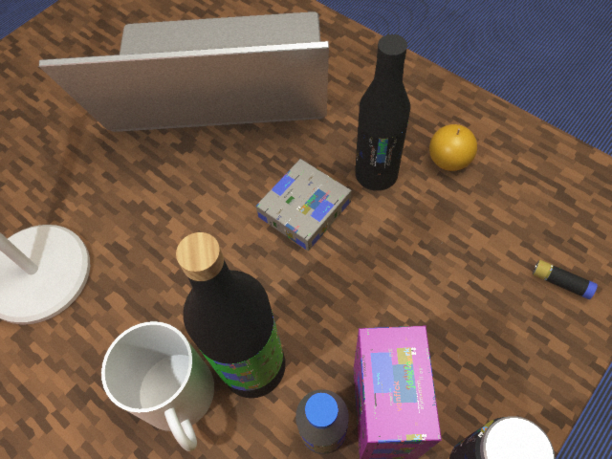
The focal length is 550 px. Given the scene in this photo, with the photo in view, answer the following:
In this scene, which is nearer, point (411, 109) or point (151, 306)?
point (151, 306)

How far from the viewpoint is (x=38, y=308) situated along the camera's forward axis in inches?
26.23

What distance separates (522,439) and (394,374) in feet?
0.378

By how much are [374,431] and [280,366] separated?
0.532 feet

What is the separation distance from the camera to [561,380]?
0.617 meters

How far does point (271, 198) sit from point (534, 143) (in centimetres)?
38.3

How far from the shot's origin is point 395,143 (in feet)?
2.169

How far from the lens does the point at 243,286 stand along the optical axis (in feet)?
1.457

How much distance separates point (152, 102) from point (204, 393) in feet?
1.255

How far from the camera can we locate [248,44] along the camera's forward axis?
87.6 centimetres

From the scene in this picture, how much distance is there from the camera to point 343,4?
1808mm

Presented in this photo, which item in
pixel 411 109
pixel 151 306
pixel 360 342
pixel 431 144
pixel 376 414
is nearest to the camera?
pixel 376 414

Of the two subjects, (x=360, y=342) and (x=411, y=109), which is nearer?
(x=360, y=342)

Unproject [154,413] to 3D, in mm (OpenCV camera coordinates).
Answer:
(-144, 175, 519)

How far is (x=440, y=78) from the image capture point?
840 millimetres

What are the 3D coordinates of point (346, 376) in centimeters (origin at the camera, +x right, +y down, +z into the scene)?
(4.7, 16.9, 62.9)

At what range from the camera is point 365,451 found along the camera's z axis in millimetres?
513
